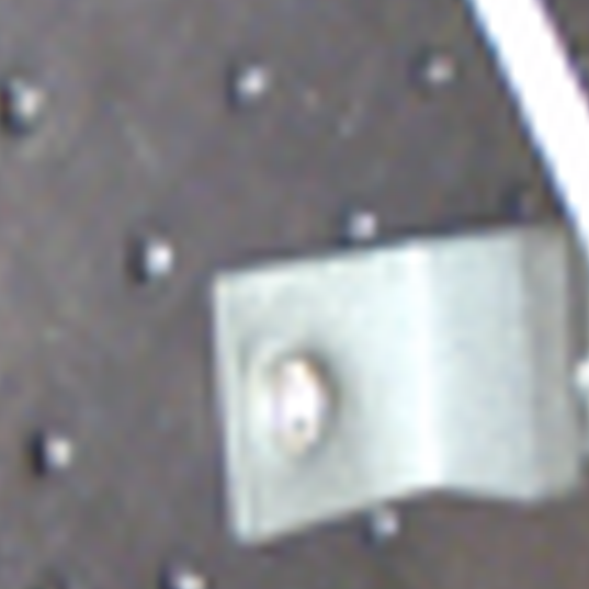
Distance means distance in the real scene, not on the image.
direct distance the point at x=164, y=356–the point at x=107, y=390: 0.9 cm
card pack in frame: N
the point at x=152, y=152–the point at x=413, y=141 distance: 4.6 cm
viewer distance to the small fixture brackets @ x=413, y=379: 18.4 cm
